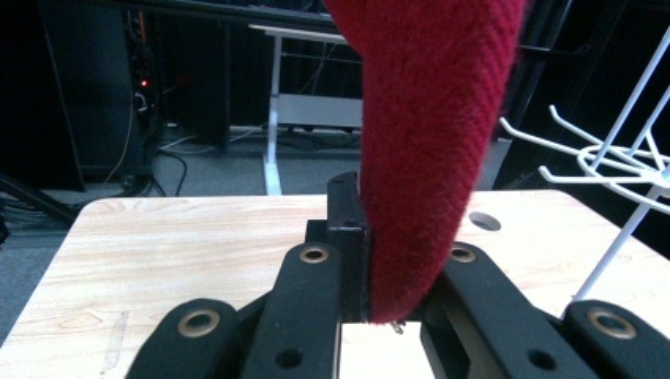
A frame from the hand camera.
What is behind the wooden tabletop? A piece of furniture with a white frame stands behind the wooden tabletop.
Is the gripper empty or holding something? The gripper is holding a fuzzy red fabric item.
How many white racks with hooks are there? There is one white rack with hooks.
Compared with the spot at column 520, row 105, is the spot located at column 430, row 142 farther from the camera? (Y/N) N
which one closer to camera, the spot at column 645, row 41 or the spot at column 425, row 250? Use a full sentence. From the camera's viewpoint, the closer of the spot at column 645, row 41 and the spot at column 425, row 250 is the spot at column 425, row 250.
